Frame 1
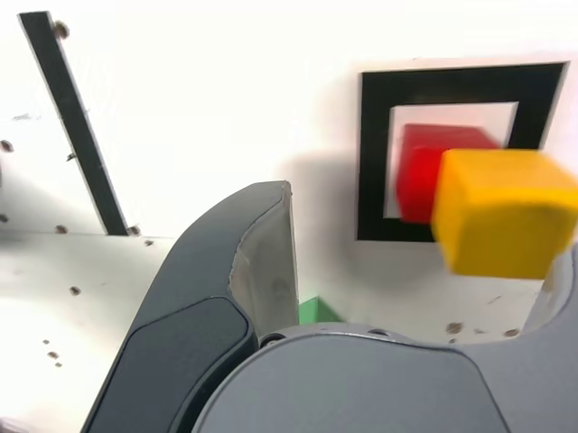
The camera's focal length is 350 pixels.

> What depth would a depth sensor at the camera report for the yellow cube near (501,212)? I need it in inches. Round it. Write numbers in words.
Five inches
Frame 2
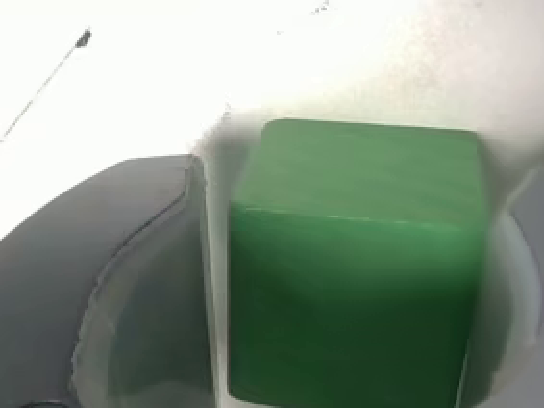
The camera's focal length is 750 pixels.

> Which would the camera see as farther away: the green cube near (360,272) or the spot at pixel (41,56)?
The spot at pixel (41,56)
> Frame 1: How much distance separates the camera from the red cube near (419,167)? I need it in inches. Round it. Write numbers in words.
Six inches
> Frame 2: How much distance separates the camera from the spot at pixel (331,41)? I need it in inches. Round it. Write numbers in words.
Six inches
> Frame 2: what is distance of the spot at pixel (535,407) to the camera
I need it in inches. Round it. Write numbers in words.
Three inches
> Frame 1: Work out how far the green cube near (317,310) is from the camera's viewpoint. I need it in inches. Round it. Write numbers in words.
Ten inches
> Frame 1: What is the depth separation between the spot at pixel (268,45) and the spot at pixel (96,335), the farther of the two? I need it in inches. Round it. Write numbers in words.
Six inches
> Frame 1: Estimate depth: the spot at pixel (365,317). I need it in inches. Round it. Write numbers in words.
Eleven inches
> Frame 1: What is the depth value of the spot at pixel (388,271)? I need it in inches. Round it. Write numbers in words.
Ten inches
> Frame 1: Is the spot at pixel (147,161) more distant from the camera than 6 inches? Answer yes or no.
Yes
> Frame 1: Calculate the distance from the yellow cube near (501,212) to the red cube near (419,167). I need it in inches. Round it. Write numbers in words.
Two inches
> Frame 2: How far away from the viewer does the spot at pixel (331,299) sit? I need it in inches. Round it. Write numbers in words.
Five inches
